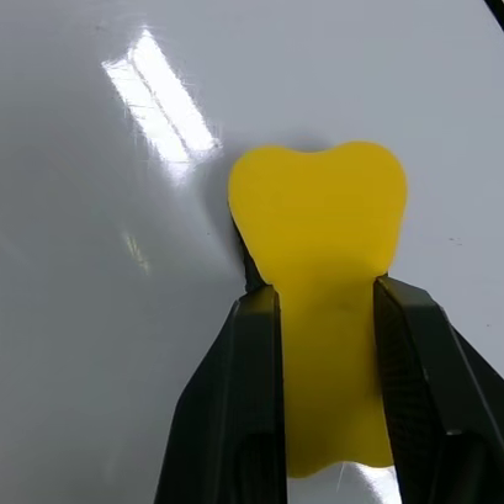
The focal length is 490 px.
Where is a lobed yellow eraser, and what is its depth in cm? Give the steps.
Location: (318, 224)
Endpoints: (315, 151), (332, 465)
Size in the image = √((332 − 315)² + (465 − 151)²) = 314 px
True size ≈ 6.2 cm
Distance = focal length × true size ÷ size in the image = 490 × 6.2 ÷ 314 = 9.7 cm
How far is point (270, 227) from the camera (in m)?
0.097
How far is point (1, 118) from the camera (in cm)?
10.6
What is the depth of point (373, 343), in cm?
9.8
